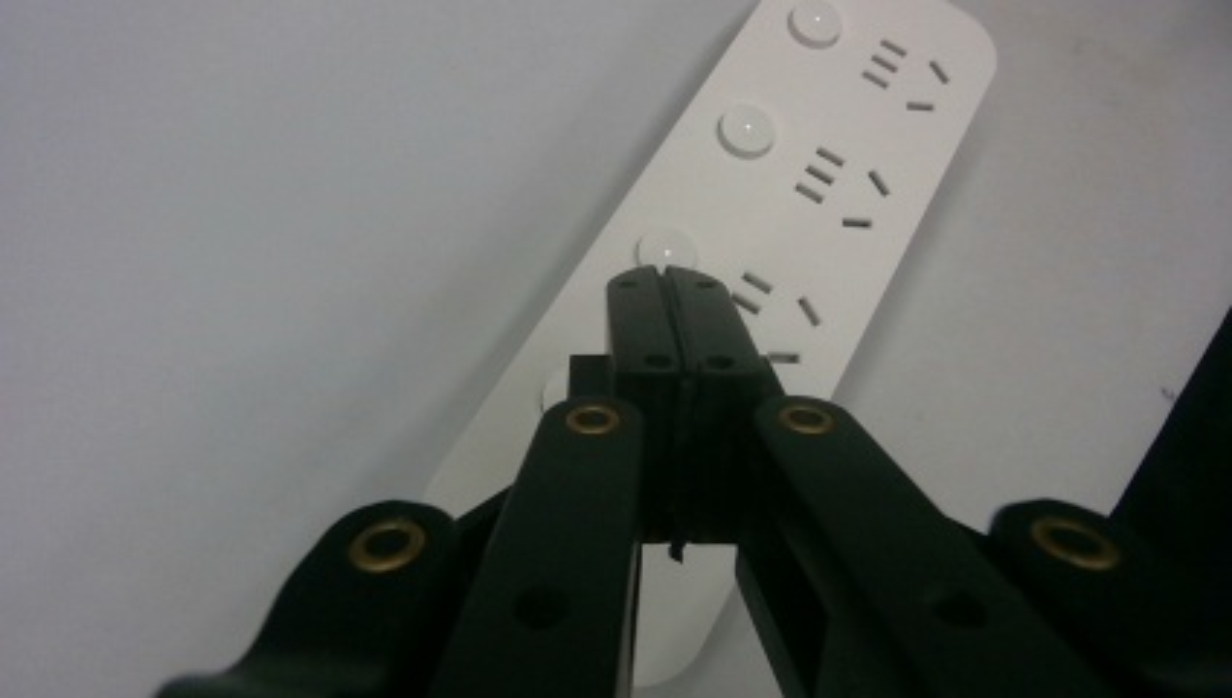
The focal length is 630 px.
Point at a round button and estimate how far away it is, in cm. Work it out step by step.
Position in the image: (745, 126)
Edge pixels: (727, 112), (766, 151)
Apparent size = √((766 - 727)² + (151 - 112)²) = 55 px
Real size ≈ 1.5 cm
Depth = focal length · real size / apparent size = 630 · 1.5 / 55 = 17.2 cm
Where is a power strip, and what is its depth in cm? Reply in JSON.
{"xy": [780, 196], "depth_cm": 16.1}
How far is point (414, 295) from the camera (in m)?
0.18
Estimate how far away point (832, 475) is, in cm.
6.6
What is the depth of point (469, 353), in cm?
17.5
